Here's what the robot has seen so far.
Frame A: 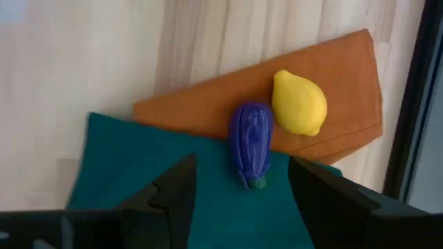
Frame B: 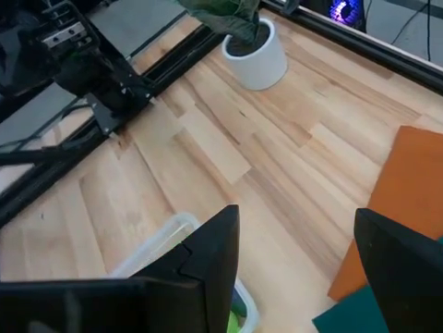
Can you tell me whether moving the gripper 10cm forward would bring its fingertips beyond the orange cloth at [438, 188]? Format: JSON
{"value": false}

